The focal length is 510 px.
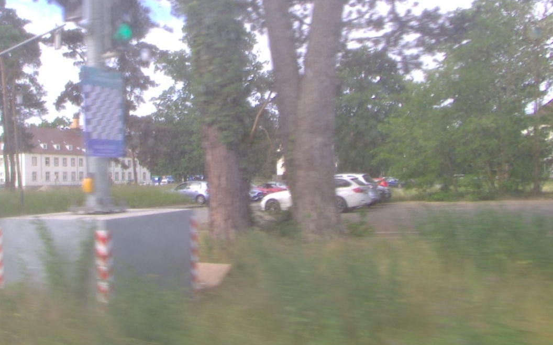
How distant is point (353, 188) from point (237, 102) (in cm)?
1355

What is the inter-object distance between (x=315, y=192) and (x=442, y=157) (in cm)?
2288

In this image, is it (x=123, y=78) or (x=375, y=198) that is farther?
(x=375, y=198)

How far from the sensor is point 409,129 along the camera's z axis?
3089 cm

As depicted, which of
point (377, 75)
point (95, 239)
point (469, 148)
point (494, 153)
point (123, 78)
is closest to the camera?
point (95, 239)

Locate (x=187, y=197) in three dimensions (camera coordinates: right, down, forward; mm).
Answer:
(-5571, 1500, 31597)

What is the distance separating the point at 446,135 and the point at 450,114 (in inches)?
69.8

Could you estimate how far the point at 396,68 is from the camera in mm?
14128

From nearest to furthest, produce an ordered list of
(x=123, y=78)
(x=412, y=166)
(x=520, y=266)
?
(x=123, y=78), (x=520, y=266), (x=412, y=166)

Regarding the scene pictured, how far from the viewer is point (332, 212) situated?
26.6 feet

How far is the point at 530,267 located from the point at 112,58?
4710 mm

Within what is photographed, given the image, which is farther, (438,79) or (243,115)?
(438,79)

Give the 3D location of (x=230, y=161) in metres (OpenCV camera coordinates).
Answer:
(-0.71, -0.16, 7.75)

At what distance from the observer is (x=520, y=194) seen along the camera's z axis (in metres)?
28.8

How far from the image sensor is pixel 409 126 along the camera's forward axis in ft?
96.7

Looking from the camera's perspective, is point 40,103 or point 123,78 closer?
point 123,78

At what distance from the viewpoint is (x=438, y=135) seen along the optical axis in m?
26.1

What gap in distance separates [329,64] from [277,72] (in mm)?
856

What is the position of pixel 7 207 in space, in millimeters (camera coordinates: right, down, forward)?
(-12054, 1513, 21646)

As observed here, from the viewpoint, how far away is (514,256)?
6209mm

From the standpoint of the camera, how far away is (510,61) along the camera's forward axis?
25.1 m

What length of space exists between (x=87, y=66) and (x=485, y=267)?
4.50 meters

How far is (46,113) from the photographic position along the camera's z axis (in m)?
69.7
